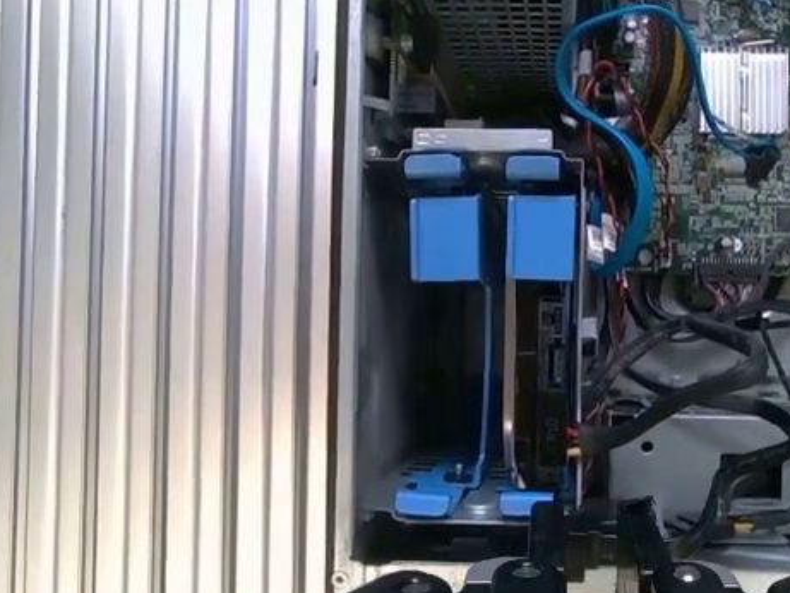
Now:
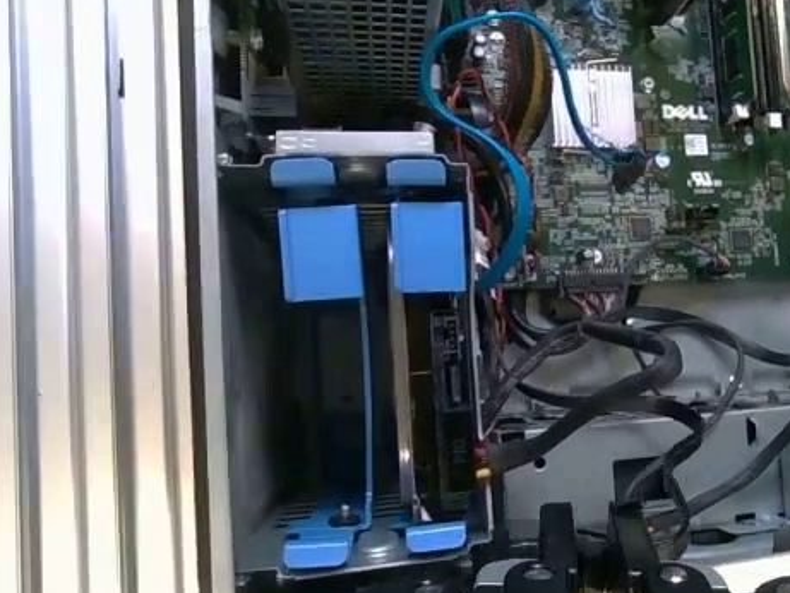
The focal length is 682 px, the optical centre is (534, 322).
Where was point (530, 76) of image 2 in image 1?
[670, 65]
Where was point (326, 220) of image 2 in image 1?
[451, 209]
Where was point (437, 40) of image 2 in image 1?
[573, 35]
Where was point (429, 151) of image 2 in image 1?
[547, 148]
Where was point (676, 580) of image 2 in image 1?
[688, 578]
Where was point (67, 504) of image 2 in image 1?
[254, 433]
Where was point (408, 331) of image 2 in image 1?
[518, 314]
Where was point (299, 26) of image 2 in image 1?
[448, 26]
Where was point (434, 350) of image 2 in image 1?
[541, 333]
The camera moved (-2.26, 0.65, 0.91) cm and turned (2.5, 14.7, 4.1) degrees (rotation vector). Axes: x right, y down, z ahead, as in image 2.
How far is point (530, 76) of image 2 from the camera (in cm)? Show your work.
Match in image 1: (670, 65)
Lens distortion: small
Without the rotation = (670, 65) rotated by (-2.5, -14.7, -4.1) degrees = (476, 99)
Shift in x = 476 - 530 = -54 px
Pixels from centre = 476 - 534 = -58 px
Depth = (focal length * move right - pixels from centre * move ahead) / shift = (682 * (-2.26) - (-58) * 0.91) / (-54) = (-1541.32 - (-52.78)) / (-54) = -1488.54 / (-54) = 27.6 cm
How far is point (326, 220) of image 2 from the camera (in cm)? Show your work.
Match in image 1: (451, 209)
Lens distortion: small
Without the rotation = (451, 209) rotated by (-2.5, -14.7, -4.1) degrees = (257, 246)
Shift in x = 257 - 326 = -69 px
Pixels from centre = 257 - 534 = -277 px
Depth = (focal length * move right - pixels from centre * move ahead) / shift = (682 * (-2.26) - (-277) * 0.91) / (-69) = (-1541.32 - (-252.07)) / (-69) = -1289.25 / (-69) = 18.7 cm
